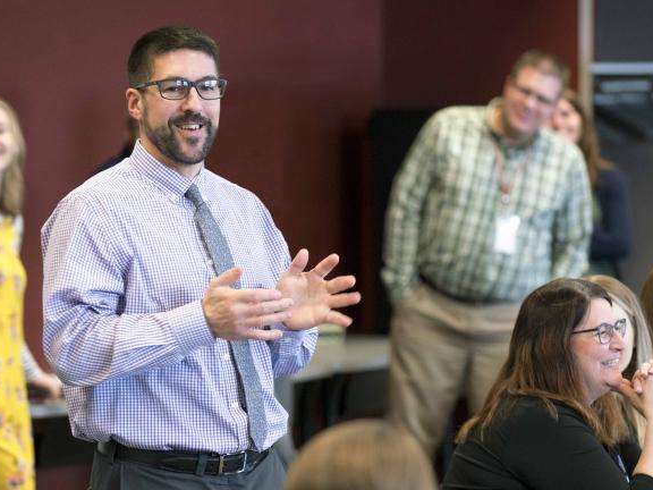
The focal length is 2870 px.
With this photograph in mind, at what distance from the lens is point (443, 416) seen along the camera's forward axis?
35.0 ft

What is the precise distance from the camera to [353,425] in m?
3.39

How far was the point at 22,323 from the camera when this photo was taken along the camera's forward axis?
10782 millimetres

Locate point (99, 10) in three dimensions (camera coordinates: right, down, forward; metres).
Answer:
(-0.89, -0.91, 11.20)

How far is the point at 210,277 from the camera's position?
545cm

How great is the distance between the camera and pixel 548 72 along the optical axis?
10140mm

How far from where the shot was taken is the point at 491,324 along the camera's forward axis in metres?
10.4

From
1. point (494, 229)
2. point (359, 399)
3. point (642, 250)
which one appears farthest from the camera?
point (642, 250)

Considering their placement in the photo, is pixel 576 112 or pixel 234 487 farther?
pixel 576 112

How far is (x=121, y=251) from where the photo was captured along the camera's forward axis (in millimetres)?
5282

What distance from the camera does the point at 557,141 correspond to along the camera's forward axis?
10.6 metres

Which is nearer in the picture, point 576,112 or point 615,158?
point 576,112

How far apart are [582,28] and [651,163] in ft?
5.21

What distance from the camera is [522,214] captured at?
34.0 feet

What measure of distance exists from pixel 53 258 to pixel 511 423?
1.10 m

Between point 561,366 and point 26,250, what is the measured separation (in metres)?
5.16

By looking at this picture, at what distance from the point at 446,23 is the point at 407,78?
1.35 ft

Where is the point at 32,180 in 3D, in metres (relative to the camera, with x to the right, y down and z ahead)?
(-1.11, -0.24, 10.88)

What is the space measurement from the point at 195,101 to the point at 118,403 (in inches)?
23.6

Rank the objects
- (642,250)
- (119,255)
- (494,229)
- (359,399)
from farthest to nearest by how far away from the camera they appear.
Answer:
(642,250)
(359,399)
(494,229)
(119,255)

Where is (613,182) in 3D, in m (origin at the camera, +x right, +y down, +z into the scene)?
(1.18, -0.26, 11.82)

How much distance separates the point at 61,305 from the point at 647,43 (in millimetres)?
10640

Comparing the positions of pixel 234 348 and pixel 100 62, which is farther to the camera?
pixel 100 62
